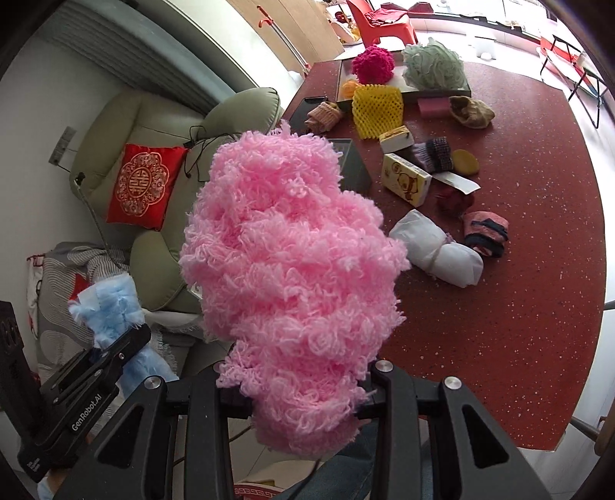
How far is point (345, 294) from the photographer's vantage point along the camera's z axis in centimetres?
7.2

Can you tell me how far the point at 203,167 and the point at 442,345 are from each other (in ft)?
2.802

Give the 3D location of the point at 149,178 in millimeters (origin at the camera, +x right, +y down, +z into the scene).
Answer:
(-684, -380, 856)

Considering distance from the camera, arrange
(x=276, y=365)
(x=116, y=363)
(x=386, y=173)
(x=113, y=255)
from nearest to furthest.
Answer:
(x=276, y=365) → (x=116, y=363) → (x=386, y=173) → (x=113, y=255)

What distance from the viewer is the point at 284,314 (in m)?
0.068

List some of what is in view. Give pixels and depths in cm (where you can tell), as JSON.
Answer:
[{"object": "yellow foam net", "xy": [377, 110]}, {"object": "green bath puff", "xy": [436, 64]}, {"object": "white rolled cloth", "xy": [438, 250], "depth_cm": 22.0}, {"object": "blue duster", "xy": [112, 304], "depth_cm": 13.4}, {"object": "magenta pompom", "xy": [373, 64]}]

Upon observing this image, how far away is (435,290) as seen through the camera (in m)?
0.258

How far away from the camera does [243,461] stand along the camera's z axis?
2.819ft

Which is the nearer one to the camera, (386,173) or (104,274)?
(386,173)

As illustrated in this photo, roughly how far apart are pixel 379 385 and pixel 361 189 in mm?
291

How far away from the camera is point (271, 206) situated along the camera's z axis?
72mm

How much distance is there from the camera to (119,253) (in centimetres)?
111.8

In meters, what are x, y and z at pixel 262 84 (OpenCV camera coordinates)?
(-0.201, -0.916, 0.951)

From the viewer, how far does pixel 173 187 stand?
90.2 centimetres

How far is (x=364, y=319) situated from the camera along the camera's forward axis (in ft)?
0.236

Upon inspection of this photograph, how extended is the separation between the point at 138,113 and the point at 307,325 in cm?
141.8

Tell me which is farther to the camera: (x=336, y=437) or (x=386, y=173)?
(x=386, y=173)

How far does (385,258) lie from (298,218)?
0.031 m
